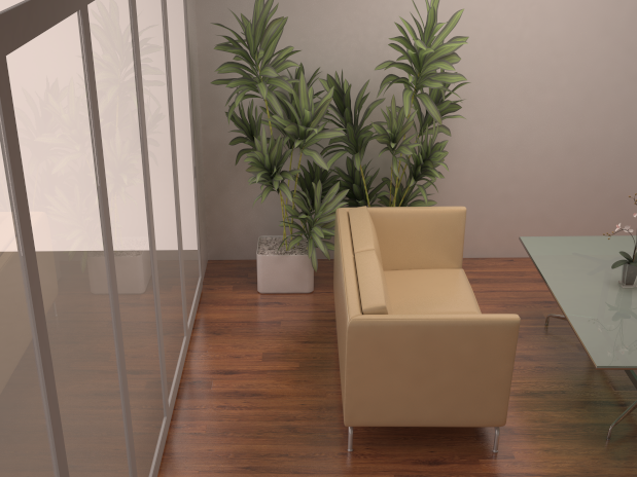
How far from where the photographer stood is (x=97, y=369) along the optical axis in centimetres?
331

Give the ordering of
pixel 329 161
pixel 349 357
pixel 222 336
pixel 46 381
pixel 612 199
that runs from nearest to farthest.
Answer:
pixel 46 381 < pixel 349 357 < pixel 222 336 < pixel 329 161 < pixel 612 199

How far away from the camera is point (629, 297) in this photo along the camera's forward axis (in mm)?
5465

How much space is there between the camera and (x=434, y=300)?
5758 mm

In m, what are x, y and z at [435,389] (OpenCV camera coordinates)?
(0.61, 0.78, 4.75)

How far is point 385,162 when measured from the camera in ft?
23.9

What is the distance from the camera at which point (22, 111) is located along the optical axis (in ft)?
8.22

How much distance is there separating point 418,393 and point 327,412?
2.38ft

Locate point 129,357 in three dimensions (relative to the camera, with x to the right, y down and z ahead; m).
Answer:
(-0.84, 0.52, 3.94)

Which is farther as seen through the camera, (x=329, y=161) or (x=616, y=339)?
(x=329, y=161)

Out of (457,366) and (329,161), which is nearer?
(457,366)

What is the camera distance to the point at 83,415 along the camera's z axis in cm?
307

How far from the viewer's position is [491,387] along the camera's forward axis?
4.75m

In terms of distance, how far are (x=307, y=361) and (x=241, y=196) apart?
194 cm

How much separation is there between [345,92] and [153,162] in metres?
2.32

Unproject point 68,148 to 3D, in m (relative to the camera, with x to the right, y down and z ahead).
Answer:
(-0.82, -0.30, 3.00)

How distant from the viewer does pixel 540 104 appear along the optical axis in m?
7.17

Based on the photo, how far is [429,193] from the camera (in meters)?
7.39

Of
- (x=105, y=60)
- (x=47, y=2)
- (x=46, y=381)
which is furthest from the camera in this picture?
(x=105, y=60)

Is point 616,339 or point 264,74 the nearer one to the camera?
point 616,339

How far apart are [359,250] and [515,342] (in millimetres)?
1175

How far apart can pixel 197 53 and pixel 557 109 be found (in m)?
2.70

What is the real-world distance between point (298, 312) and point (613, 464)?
99.9 inches
